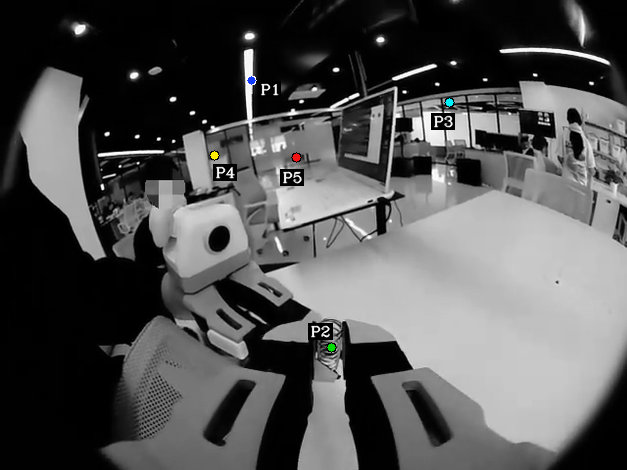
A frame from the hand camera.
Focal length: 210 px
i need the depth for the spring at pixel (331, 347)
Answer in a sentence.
Along the camera's viewing axis, the spring at pixel (331, 347) is 0.11 meters out.
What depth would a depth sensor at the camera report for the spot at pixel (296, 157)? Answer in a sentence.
The z-distance from the camera to the spot at pixel (296, 157) is 5.34 meters.
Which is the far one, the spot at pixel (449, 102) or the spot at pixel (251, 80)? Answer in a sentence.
Between the spot at pixel (449, 102) and the spot at pixel (251, 80), the greater distance from the camera belongs to the spot at pixel (449, 102).
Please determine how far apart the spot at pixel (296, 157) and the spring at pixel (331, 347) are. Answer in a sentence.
As the crow flies, the spot at pixel (296, 157) to the spring at pixel (331, 347) is 5.67 meters.
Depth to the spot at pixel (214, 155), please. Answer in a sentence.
From where the picture was taken, the spot at pixel (214, 155) is about 4.98 meters away.
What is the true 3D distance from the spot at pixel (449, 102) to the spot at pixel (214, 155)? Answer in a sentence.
The Euclidean distance from the spot at pixel (449, 102) to the spot at pixel (214, 155) measures 6.52 meters.
